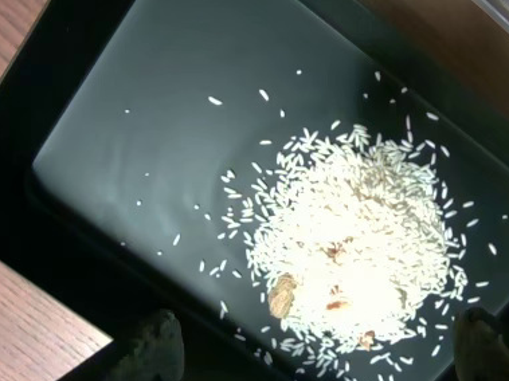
Which way and how far, on each of its three axes, should the hand travel to reach the black tray at (239, 18)?
a) 4 cm left / 5 cm down / 15 cm forward
b) 4 cm left / 5 cm up / 15 cm forward
c) 4 cm right / 5 cm up / 15 cm forward
d) 4 cm right / 5 cm down / 15 cm forward
b
